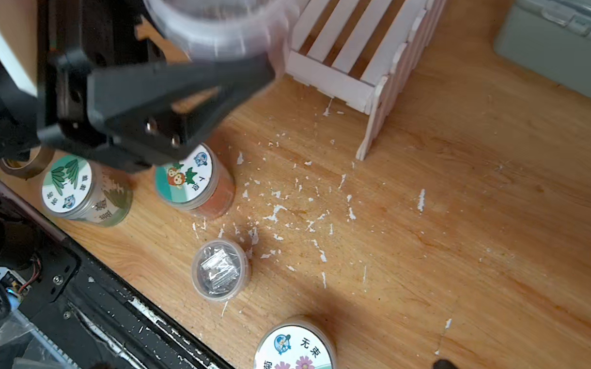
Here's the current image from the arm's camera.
(1) What's the camera depth reading for the point at 337,274 in centimeters? Answer in a sentence.
Solution: The range from the camera to the point at 337,274 is 42.1 centimetres.
(2) Say the depth of the point at 363,329. [centimeters] Answer in a sentence.
Solution: The range from the camera to the point at 363,329 is 40.0 centimetres.
(3) Of the point at 3,153 and the point at 399,291, which lies nearer to the camera? Answer in a sentence.
Solution: Looking at the point at 3,153 and the point at 399,291, the camera sits closer to the point at 3,153.
(4) In this picture, how far from the camera is the point at 321,42 in centimeters? Answer in a sentence.
Solution: The point at 321,42 appears at a camera distance of 36.2 centimetres.
(5) Camera distance of the point at 76,264 in centimeters? Answer in a sentence.
Solution: The distance between the lens and the point at 76,264 is 46.5 centimetres.
(6) Depth to the point at 447,248, please. [centimeters] Tell me briefly.
Solution: The point at 447,248 is at a depth of 41.5 centimetres.
(7) Could you work out the distance between the point at 76,264 and the point at 337,274 in centimeters? Answer in a sentence.
Solution: The real-world distance between the point at 76,264 and the point at 337,274 is approximately 38.7 centimetres.
